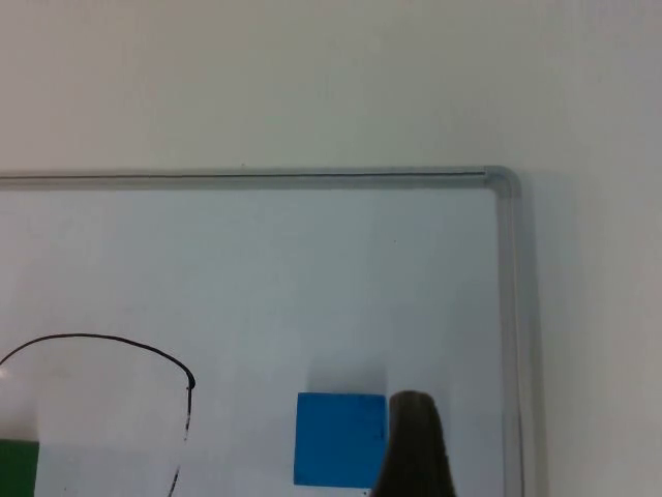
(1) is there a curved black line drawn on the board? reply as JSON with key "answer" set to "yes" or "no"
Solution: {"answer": "yes"}
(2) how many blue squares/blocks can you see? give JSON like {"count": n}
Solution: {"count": 1}
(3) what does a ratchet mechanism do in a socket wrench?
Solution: lets it drive one way and swing back freely
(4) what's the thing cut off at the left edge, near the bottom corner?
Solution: a green block
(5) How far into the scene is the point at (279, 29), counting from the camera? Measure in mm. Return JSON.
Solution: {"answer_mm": 524}
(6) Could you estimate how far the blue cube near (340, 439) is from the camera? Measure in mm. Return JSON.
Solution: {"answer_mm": 347}
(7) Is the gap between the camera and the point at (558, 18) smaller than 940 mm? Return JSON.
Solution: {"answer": true}
